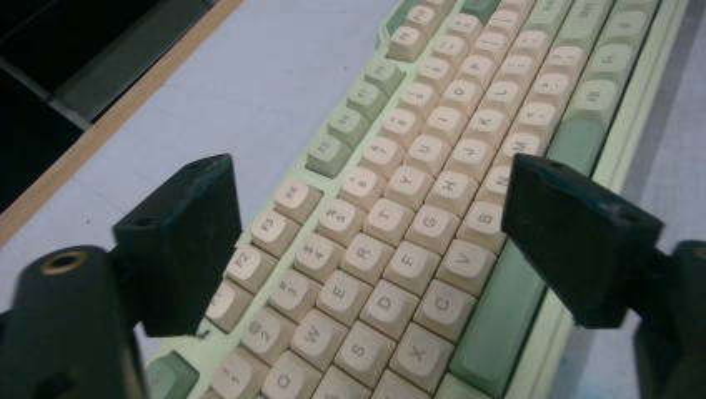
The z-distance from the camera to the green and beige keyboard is 14.7 centimetres.
